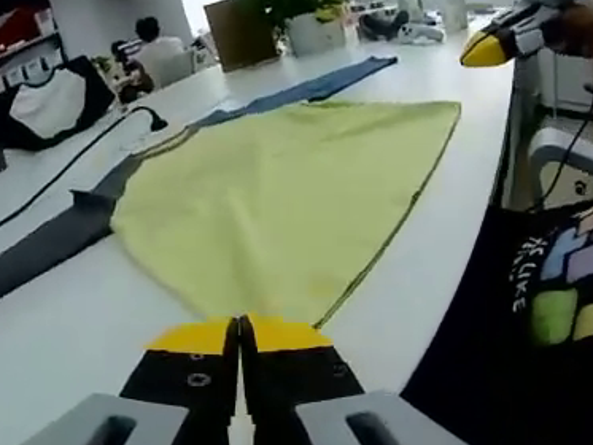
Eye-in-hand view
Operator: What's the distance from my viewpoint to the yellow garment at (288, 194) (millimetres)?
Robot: 302 millimetres
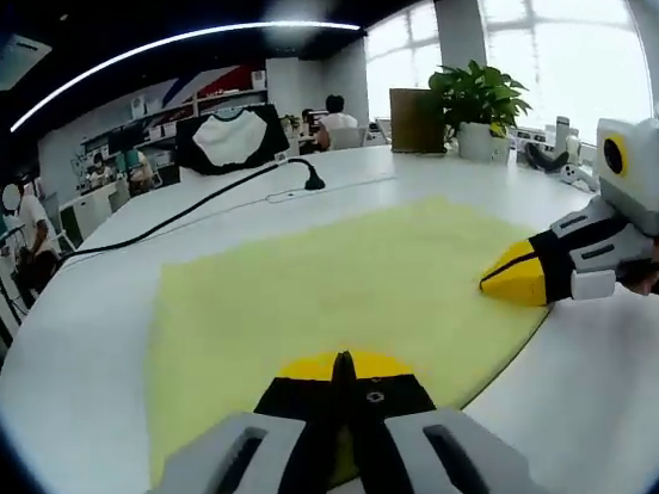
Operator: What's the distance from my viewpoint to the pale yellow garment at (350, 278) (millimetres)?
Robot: 189 millimetres
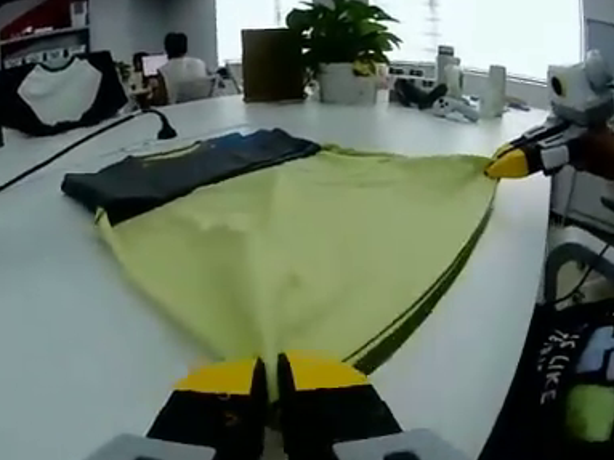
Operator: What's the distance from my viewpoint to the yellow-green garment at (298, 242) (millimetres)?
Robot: 221 millimetres
